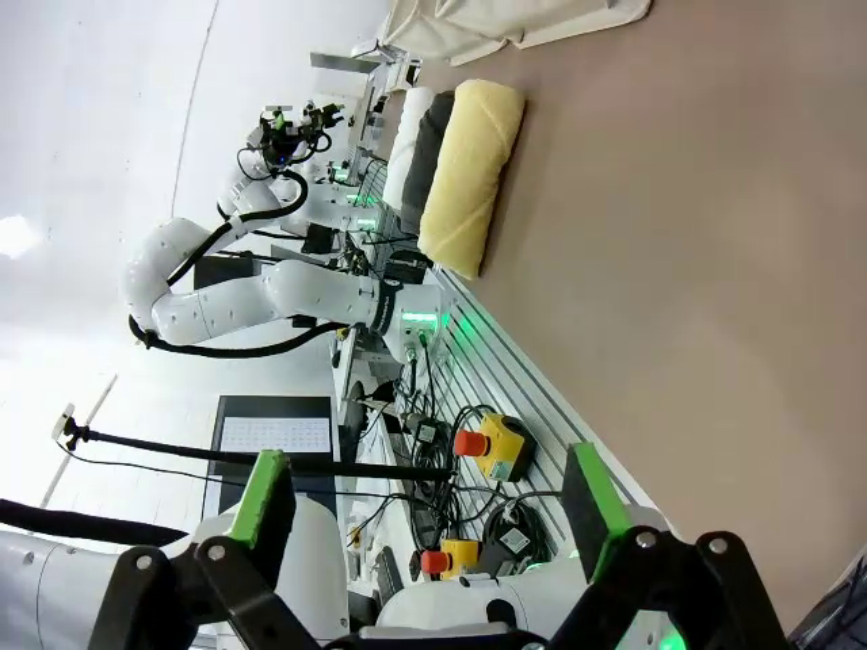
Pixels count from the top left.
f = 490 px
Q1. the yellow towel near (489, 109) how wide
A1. ~7.2 centimeters.

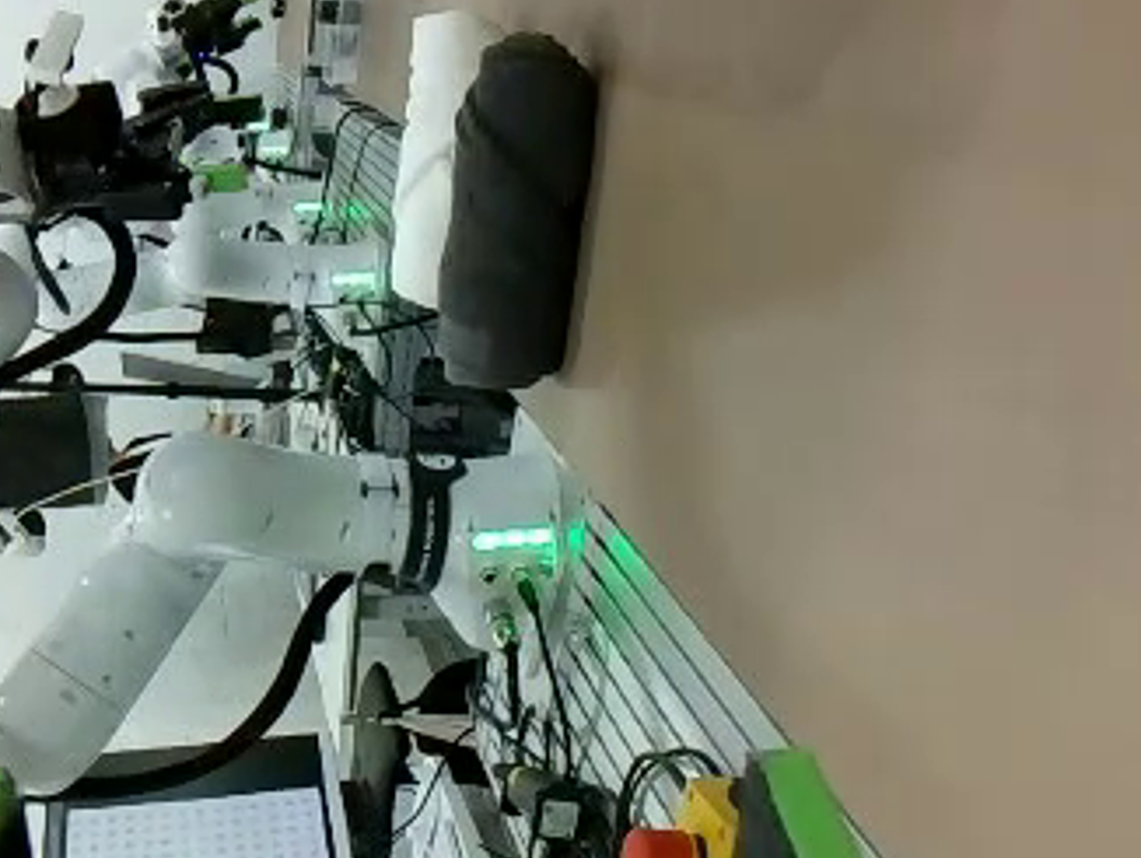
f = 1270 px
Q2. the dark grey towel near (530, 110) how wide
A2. ~7.9 centimeters.

